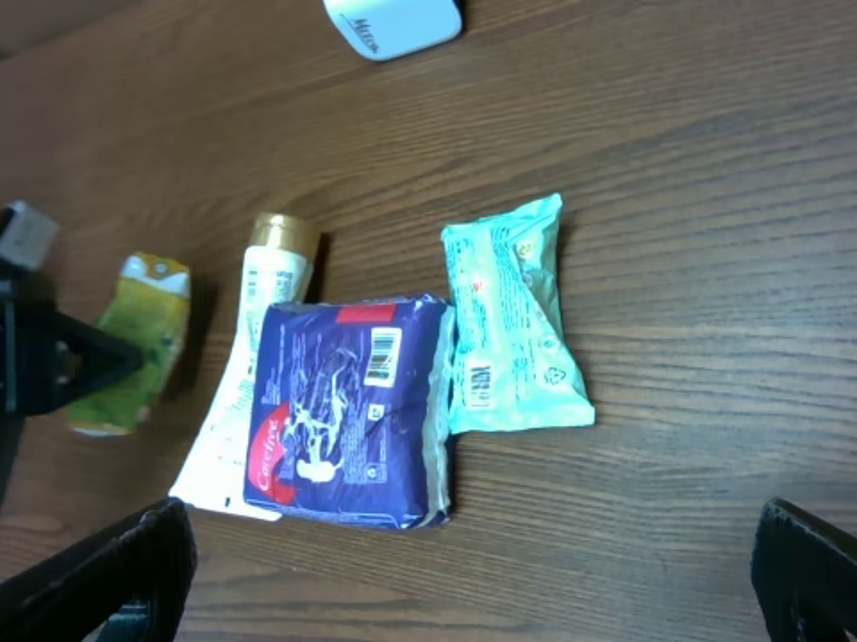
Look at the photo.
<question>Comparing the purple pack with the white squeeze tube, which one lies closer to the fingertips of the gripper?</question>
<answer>The purple pack</answer>
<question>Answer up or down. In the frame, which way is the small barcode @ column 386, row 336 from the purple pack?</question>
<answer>Up</answer>
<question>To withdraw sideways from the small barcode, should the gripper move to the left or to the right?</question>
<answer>Right</answer>
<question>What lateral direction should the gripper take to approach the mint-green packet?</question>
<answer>Right</answer>
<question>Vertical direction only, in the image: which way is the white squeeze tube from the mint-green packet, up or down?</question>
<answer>Up</answer>
